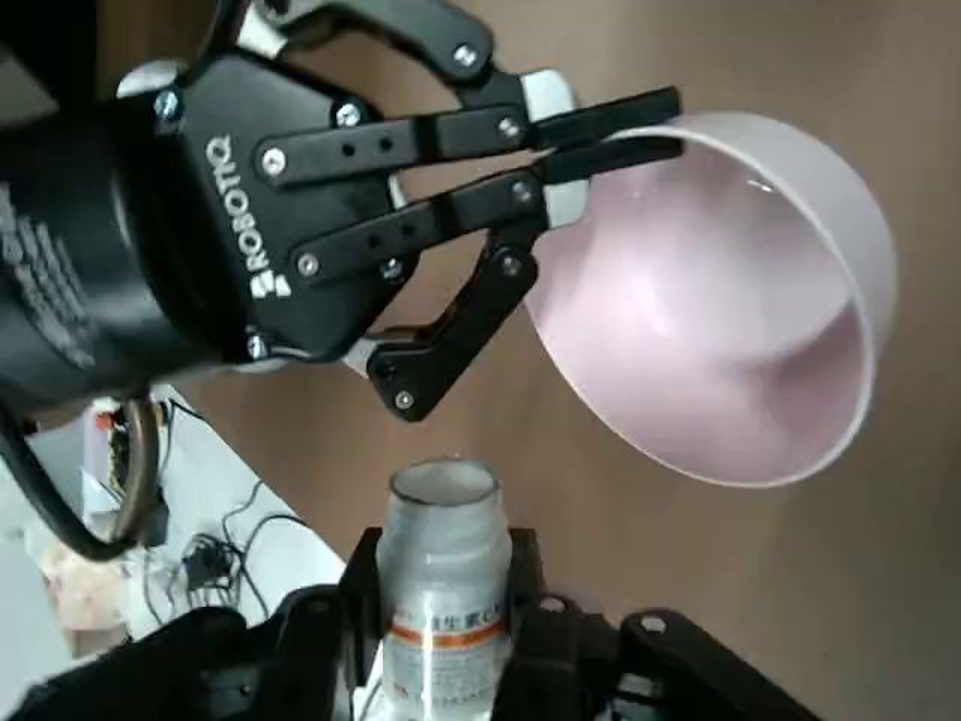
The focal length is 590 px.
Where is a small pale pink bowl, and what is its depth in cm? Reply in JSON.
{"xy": [719, 301], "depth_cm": 20.5}
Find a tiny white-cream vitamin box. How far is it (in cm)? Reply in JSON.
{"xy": [442, 562], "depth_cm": 12.5}
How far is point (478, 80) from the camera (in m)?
0.14
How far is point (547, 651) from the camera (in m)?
0.09
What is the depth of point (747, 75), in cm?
31.6
